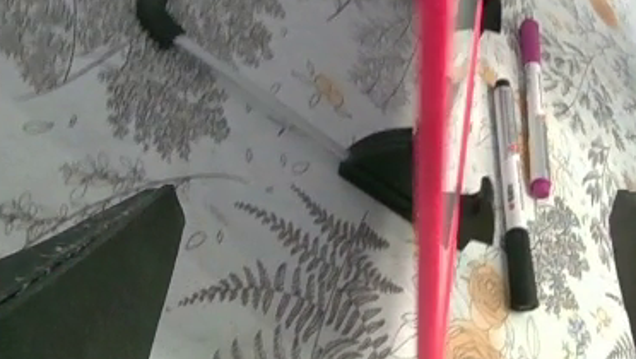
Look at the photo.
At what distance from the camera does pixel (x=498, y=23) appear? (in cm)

41.2 centimeters

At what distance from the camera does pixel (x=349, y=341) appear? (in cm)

26.8 centimeters

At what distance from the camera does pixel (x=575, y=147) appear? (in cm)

44.5 centimeters

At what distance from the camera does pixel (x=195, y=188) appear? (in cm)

25.6 centimeters

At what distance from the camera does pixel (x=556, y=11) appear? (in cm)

52.5 centimeters

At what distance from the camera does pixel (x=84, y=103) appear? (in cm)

24.3 centimeters

